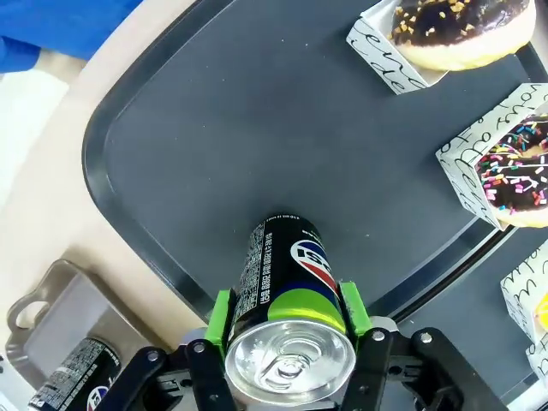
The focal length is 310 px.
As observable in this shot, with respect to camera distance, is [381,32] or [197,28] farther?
[197,28]

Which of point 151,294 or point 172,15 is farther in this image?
point 151,294

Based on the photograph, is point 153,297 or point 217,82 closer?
point 217,82

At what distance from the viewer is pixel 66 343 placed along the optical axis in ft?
0.899

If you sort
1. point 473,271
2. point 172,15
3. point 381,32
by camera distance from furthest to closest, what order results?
point 473,271
point 172,15
point 381,32

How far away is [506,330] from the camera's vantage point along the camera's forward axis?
24.9cm

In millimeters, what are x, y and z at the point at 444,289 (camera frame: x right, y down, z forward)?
(140, 58, 233)

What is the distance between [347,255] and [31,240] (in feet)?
0.975

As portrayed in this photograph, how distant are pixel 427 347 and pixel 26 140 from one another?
0.322 meters

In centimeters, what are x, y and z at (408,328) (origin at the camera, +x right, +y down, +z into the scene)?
(11.3, 9.4, 24.6)

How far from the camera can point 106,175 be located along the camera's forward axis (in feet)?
0.698

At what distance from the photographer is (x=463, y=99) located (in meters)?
0.184

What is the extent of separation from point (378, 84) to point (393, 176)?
65mm

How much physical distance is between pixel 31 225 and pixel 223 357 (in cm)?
25.9

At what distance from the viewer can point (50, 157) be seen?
210mm

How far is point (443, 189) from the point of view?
206 millimetres

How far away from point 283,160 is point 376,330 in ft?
0.437

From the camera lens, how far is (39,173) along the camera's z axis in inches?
8.47

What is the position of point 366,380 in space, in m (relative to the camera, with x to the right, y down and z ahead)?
(0.025, 0.047, 0.080)

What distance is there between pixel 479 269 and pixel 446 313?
50 millimetres

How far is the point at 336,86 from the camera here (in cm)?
18.7

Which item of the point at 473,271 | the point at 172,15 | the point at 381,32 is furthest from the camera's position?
the point at 473,271

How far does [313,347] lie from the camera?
106 mm
